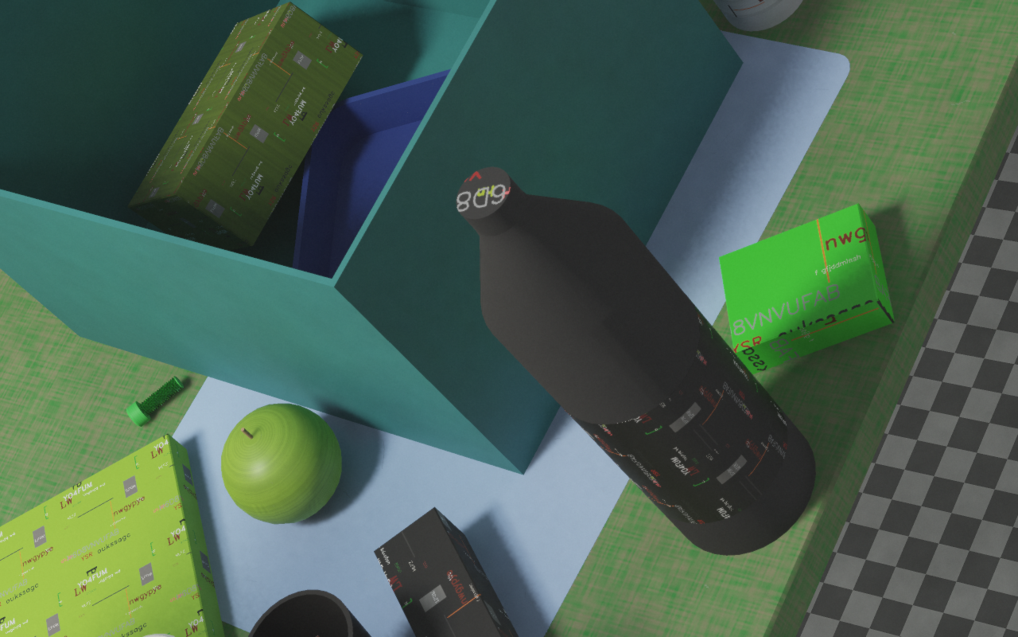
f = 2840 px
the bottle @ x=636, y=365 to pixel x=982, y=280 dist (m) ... 1.36
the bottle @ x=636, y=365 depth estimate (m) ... 1.44
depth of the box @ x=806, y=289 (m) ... 1.62
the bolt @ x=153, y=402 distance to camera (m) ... 1.85
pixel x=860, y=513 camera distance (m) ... 2.66
